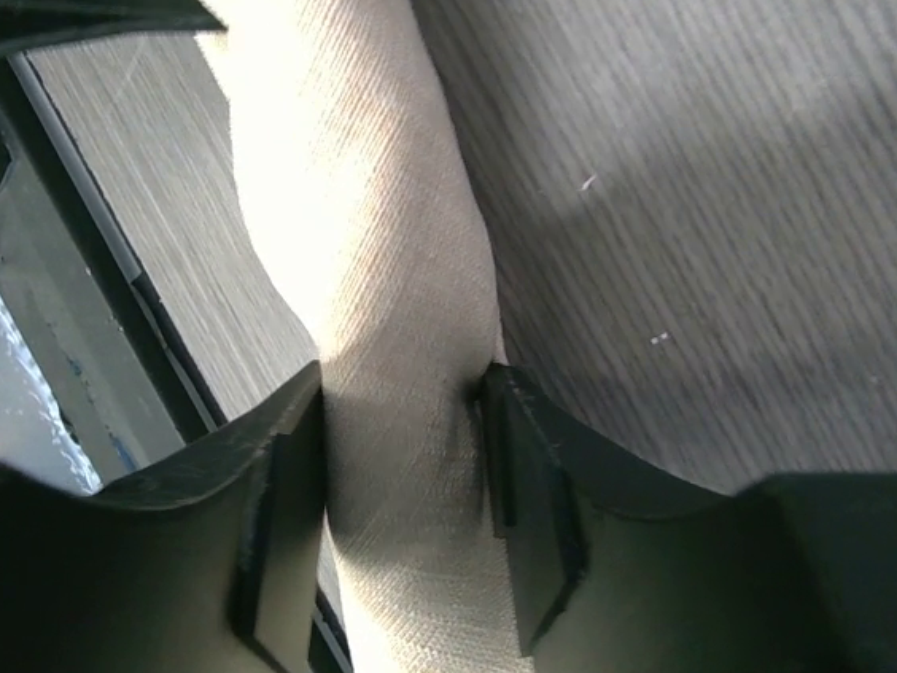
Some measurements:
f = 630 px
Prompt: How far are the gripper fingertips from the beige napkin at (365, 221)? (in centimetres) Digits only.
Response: 4.9

